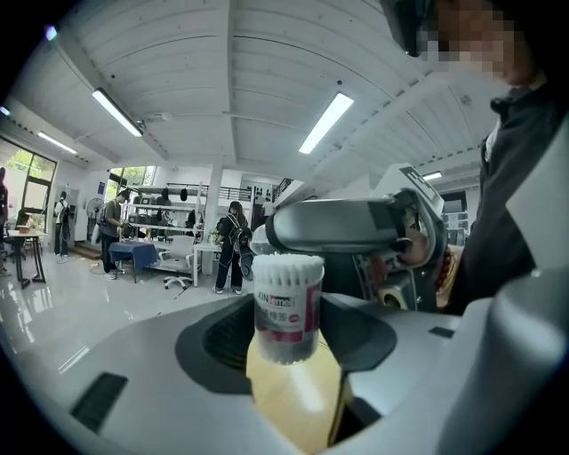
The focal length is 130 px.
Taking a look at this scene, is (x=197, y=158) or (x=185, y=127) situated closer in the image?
(x=185, y=127)

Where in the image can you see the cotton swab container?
(286,307)

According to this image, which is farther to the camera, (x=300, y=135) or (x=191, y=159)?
(x=191, y=159)

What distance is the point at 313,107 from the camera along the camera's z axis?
150.0cm

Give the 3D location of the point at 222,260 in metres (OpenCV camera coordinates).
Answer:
(-1.004, 0.498, 2.015)

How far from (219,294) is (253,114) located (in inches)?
116.66

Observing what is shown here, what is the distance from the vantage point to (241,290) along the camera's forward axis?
226.6 cm

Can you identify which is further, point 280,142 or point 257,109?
point 280,142

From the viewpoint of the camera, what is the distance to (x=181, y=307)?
4.552ft

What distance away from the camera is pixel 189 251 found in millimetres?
2118

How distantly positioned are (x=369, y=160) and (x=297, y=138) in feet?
5.768

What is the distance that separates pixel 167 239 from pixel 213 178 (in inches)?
79.19

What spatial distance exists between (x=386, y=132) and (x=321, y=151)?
1329 mm

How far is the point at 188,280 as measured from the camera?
2213 millimetres

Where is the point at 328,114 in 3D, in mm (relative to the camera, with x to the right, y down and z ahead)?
(494, -1324, 1210)

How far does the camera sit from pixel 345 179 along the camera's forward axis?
3709 mm

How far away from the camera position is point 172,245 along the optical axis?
6.837ft

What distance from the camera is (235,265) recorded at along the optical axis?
2168 millimetres
